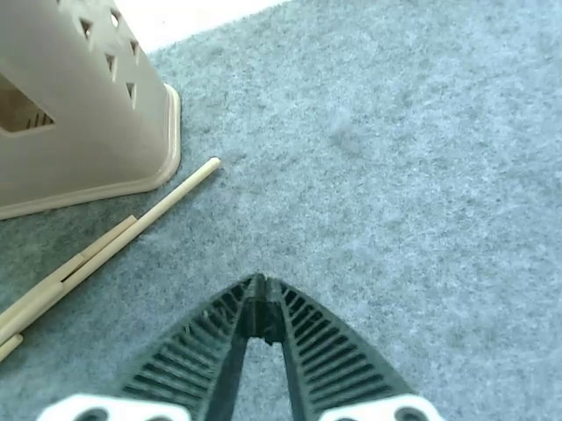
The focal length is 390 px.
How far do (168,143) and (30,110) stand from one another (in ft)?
0.209

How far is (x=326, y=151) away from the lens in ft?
0.662

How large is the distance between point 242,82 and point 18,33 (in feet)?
0.409

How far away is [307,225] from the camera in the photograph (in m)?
0.185

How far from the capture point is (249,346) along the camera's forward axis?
0.166 m

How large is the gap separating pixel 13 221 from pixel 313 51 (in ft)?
0.629

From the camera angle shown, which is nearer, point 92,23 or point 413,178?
point 92,23

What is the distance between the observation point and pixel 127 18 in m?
0.275

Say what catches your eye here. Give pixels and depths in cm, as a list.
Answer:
- basket (79, 113): 15.7 cm
- chopsticks (132, 231): 19.2 cm

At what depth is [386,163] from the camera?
19.4 centimetres

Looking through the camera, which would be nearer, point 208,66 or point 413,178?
point 413,178

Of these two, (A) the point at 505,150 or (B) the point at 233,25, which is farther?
(B) the point at 233,25

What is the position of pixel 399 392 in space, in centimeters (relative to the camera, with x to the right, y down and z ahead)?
(2.2, 3.7, 8.1)

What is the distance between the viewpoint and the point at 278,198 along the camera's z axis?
0.194 meters

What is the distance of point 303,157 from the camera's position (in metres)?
0.202

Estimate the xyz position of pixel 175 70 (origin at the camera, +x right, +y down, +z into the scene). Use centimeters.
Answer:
(-7.1, -8.7, 24.5)

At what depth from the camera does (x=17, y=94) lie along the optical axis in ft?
0.491

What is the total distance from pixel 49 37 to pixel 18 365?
14.1cm
